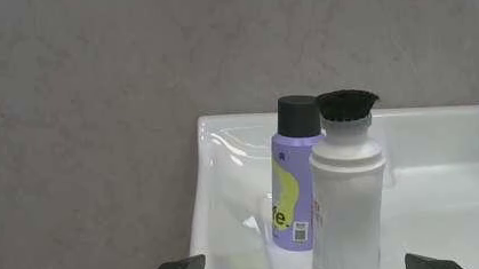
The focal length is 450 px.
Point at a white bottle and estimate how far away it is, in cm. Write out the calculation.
Pixel: (349, 212)
Edges: (313, 195), (381, 195)
Apparent span = 381 - 313 = 68 px
Actual span ≈ 3.5 cm
Depth = focal length × actual span / apparent span = 450 × 3.5 / 68 = 23.2 cm
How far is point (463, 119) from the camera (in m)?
0.531
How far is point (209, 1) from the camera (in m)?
0.463
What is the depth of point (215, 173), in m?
0.447
